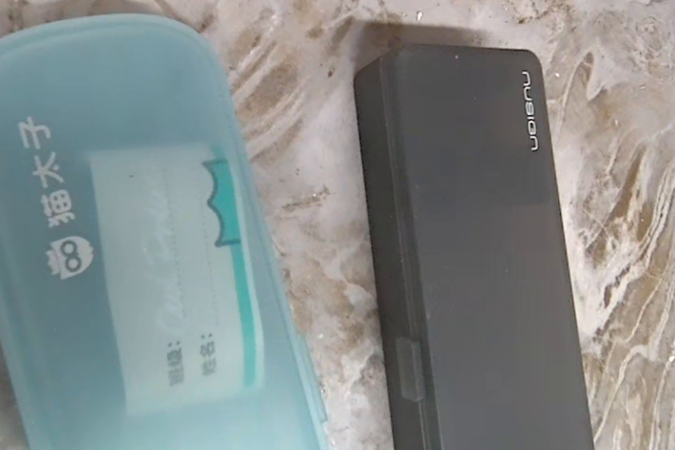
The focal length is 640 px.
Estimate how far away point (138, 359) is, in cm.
16.2
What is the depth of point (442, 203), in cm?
20.6
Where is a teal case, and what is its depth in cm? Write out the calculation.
Position in the image: (123, 242)
Opposite edges: (25, 426), (305, 348)
Span in pixels = √((305 - 25)² + (426 - 348)²) = 291 px
Real span ≈ 7.5 cm
Depth = focal length × real span / span in pixels = 640 × 7.5 / 291 = 16.5 cm
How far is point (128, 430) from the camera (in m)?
0.159
